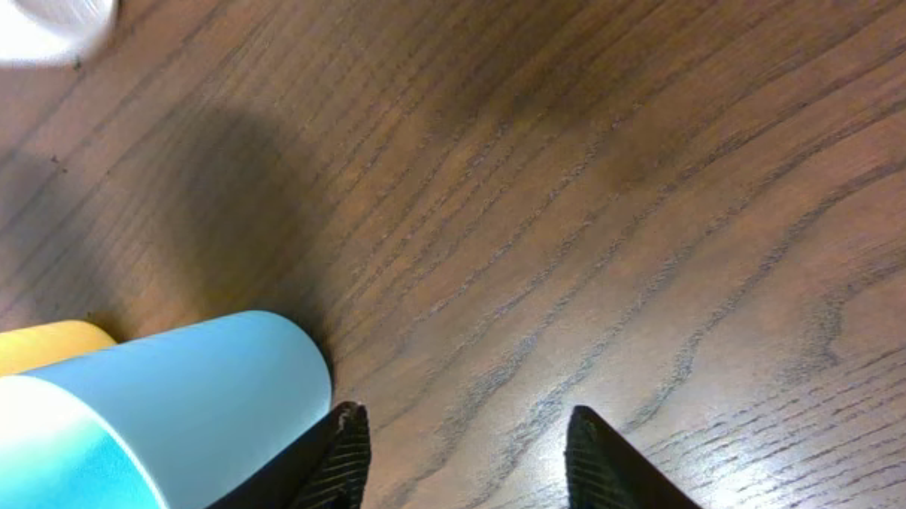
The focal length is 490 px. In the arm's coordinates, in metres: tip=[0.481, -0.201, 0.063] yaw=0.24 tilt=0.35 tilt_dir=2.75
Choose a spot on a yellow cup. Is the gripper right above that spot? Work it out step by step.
Yellow cup: at (39, 345)
Spot straight below the gripper: (523, 326)
Offset right in the image ~ -0.201 m
Offset up in the image ~ -0.022 m
Image right, in the arm's axes = (cos(yaw), sin(yaw)) = (cos(0.24), sin(0.24)) = (0.971, 0.238)
Image up, in the arm's axes = (-sin(yaw), cos(yaw)) = (-0.238, 0.971)
Move = offset right * image right + offset up * image up = -0.201 * (0.971, 0.238) + (-0.022) * (-0.238, 0.971) = (-0.190, -0.069) m
Goal = tip + move = (0.481, -0.201) + (-0.190, -0.069) = (0.291, -0.270) m
Length of the move = sqrt((-0.190)**2 + (-0.069)**2) = 0.202 m
Lined up (within 0.02 m)? 0.202 >= 0.02, so no
